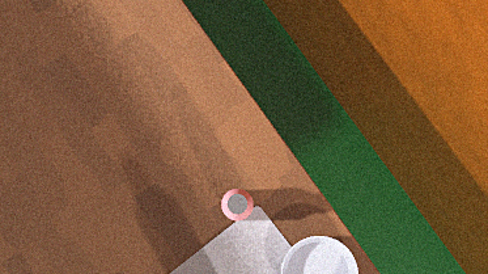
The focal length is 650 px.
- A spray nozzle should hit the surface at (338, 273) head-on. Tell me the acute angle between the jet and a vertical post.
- approx. 0 degrees
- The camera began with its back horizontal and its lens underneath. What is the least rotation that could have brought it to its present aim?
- approx. 7 degrees
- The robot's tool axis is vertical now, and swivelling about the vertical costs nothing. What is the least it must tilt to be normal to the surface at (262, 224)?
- approx. 1 degree
